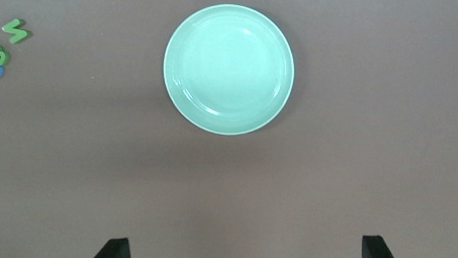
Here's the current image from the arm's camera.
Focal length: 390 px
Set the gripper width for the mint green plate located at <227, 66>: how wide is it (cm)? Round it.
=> About 20 cm.
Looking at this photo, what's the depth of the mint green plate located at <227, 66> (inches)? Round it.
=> Approximately 24 in.
